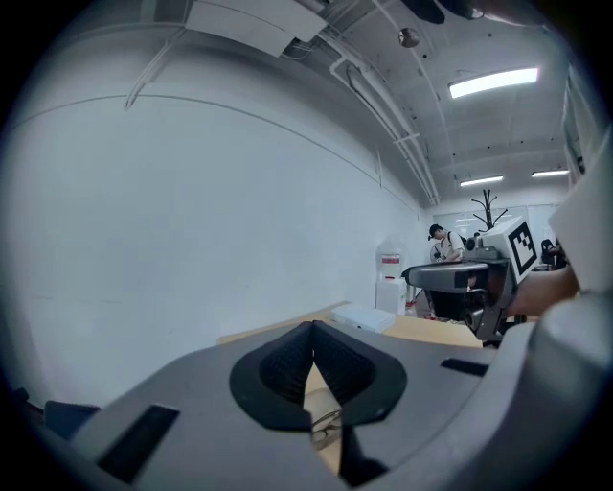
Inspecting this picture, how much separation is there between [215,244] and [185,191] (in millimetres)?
304

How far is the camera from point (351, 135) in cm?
149.7

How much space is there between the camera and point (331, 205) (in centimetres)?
117.5

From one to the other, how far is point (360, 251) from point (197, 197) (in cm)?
137.7

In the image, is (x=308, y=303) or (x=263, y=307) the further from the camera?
(x=308, y=303)

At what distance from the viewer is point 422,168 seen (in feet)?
7.331

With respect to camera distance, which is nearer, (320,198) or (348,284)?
(320,198)

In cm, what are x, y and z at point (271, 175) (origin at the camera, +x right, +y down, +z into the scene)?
(-23.4, -45.1, 84.7)

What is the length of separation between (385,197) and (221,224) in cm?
209.6

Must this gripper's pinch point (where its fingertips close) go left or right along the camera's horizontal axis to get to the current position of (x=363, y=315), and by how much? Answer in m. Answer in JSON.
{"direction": "right", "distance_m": 0.303}

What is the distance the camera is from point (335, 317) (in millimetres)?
826

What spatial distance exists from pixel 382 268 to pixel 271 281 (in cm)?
129.8

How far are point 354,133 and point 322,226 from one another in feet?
4.946

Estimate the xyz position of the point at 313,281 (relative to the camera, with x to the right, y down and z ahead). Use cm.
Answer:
(3.7, 24.7, 101.6)

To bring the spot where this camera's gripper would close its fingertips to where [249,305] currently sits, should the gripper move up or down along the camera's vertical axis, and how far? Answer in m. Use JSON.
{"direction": "down", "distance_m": 0.267}

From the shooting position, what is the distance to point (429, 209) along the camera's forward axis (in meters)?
3.682

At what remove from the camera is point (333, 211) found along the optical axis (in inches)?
46.65

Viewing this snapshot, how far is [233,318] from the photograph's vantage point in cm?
66.9

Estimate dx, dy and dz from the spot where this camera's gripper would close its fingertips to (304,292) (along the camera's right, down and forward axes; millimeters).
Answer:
(-38, 260, 849)

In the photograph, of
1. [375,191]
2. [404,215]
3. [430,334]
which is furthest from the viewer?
[404,215]

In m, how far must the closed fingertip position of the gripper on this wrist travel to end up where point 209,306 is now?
0.740

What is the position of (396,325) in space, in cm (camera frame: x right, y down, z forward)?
(49.7, 44.7, 69.0)

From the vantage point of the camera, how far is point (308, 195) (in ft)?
3.364

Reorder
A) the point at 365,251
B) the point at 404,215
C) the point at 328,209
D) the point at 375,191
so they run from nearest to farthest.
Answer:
1. the point at 328,209
2. the point at 365,251
3. the point at 375,191
4. the point at 404,215

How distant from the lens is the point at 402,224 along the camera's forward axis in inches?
91.63

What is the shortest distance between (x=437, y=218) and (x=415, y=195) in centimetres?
134.4

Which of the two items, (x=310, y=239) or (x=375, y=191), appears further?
(x=375, y=191)
